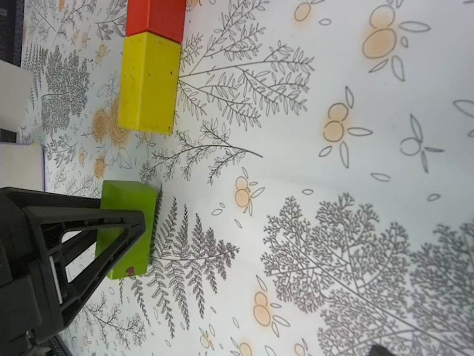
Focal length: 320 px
width of the yellow block @ <150, 52>? Answer in cm. about 3.9 centimetres
How far off is the yellow block @ <150, 52> from whoever took this picture? Answer in cm. about 21.3 centimetres
